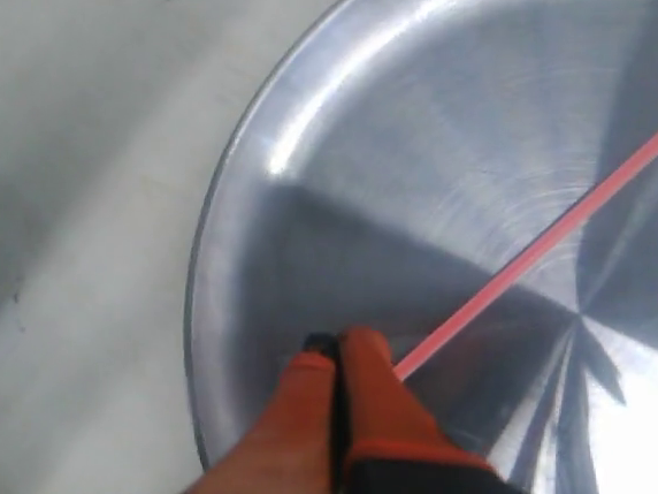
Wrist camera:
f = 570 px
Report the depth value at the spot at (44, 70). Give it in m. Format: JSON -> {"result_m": 0.264}
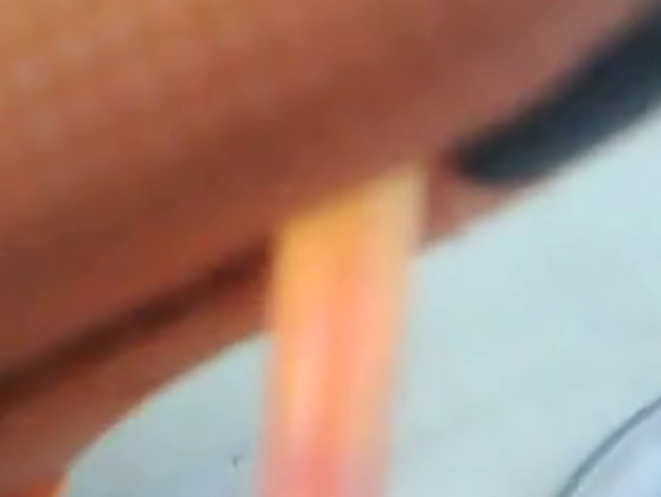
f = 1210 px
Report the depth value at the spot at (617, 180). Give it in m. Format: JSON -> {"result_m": 0.432}
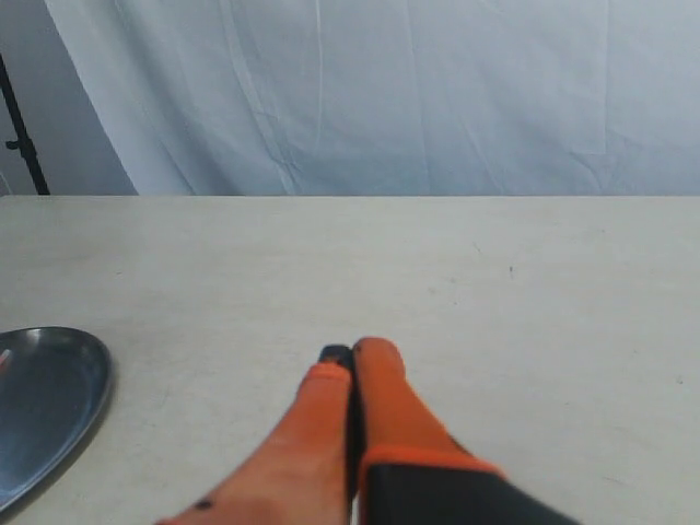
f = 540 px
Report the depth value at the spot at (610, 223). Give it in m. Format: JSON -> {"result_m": 0.568}
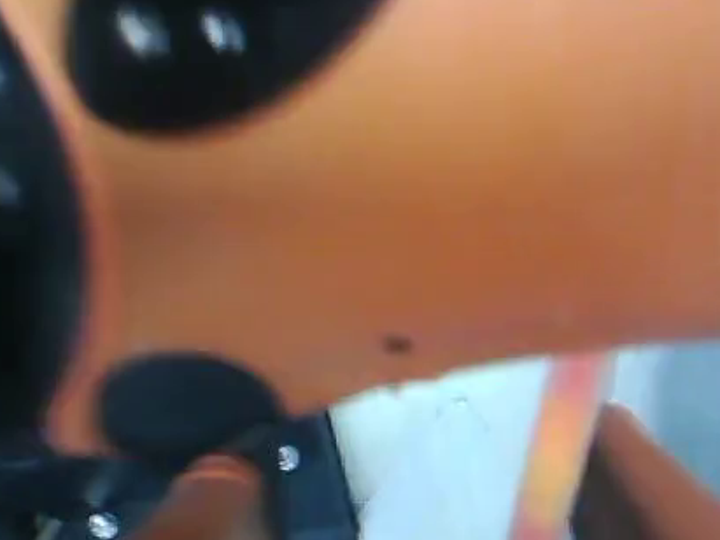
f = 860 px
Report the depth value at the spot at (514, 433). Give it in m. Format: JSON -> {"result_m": 0.325}
